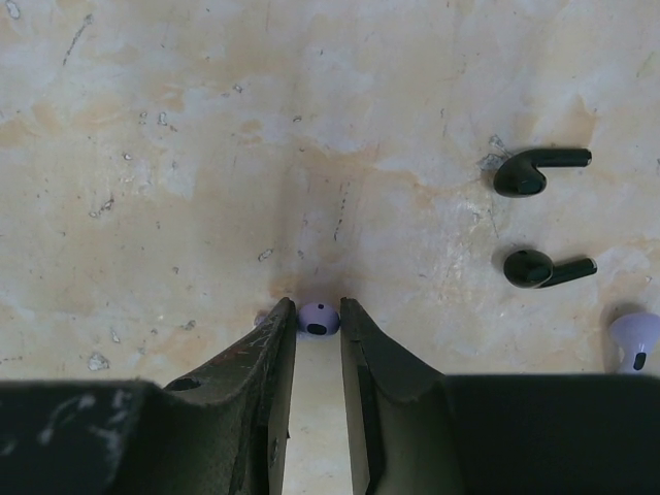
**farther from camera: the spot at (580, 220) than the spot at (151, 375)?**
Nope.

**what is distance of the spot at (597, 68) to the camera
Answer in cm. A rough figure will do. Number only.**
13

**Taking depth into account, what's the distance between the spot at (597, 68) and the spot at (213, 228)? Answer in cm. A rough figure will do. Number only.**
14

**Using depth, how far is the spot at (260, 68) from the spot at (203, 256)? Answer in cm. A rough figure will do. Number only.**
7

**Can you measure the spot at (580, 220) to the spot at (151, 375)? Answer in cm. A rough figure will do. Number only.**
17

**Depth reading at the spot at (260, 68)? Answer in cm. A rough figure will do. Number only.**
13

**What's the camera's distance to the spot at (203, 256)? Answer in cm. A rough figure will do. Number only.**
15

